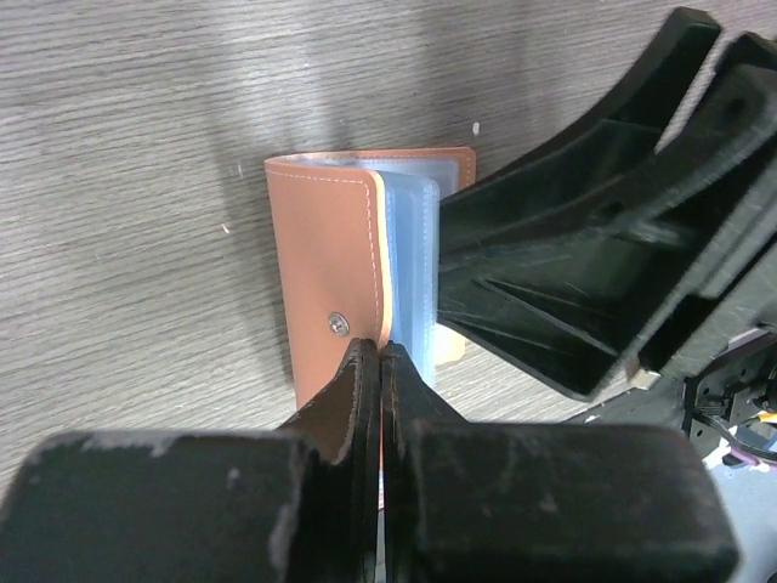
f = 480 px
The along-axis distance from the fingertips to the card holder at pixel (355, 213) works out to 2.1 centimeters.
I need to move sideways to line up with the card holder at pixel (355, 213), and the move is 0.6 centimeters left.
